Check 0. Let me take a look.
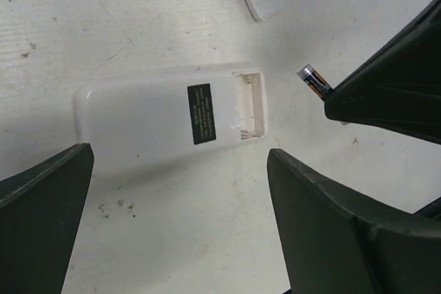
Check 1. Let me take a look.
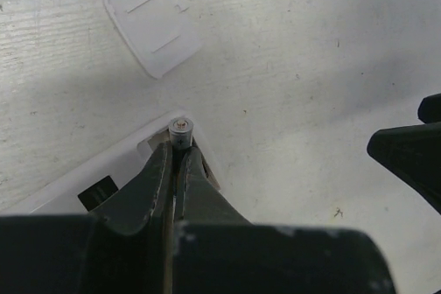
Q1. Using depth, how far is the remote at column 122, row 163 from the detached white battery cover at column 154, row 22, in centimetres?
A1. 7.4

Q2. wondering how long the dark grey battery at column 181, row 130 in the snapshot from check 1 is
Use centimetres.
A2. 1.3

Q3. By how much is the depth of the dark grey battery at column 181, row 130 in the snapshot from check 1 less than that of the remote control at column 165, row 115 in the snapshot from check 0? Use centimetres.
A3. 7.1

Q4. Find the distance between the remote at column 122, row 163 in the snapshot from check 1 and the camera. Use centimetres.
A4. 16.4

